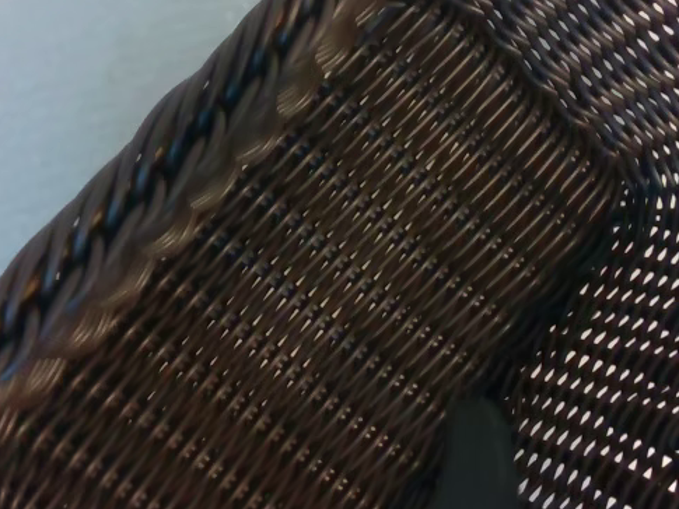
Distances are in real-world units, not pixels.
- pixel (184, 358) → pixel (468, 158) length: 5 inches.
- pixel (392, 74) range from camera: 11 inches.
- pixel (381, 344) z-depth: 11 inches.
